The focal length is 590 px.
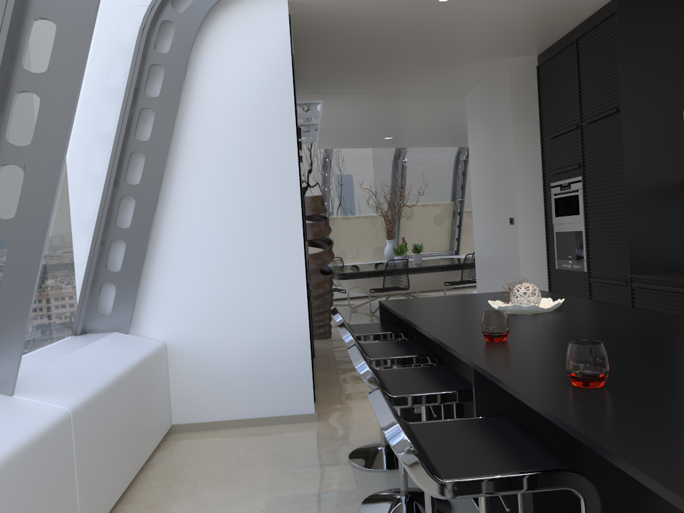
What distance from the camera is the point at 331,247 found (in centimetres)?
750

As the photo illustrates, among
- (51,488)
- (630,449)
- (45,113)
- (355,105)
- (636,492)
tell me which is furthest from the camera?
(355,105)

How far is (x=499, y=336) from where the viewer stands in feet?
6.74

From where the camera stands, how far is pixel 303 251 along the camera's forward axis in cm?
409

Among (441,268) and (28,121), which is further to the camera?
(441,268)

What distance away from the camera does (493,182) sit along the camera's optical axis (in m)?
6.39

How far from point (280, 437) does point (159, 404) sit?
80cm

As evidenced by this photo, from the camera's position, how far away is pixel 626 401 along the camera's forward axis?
1.29 meters

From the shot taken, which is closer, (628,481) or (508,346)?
(628,481)

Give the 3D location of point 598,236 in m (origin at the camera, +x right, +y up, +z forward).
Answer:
(2.09, 0.16, 4.81)

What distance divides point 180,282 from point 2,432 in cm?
206

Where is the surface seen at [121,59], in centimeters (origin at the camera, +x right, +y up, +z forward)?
(-133, 120, 359)

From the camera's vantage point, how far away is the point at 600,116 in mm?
4611

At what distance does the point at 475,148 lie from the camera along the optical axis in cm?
693

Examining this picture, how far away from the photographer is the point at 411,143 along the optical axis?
420 inches

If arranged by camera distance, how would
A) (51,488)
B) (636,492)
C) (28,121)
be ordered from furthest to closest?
(28,121), (51,488), (636,492)

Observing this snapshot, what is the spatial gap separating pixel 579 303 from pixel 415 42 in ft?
9.98

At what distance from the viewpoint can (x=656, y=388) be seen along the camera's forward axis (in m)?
1.38

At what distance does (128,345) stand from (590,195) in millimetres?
3745

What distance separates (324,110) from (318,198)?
1.12 m

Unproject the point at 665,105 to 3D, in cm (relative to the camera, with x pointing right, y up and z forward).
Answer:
(239, 111, 437)

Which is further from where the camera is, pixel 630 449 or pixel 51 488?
pixel 51 488

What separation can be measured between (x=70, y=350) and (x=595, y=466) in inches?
107
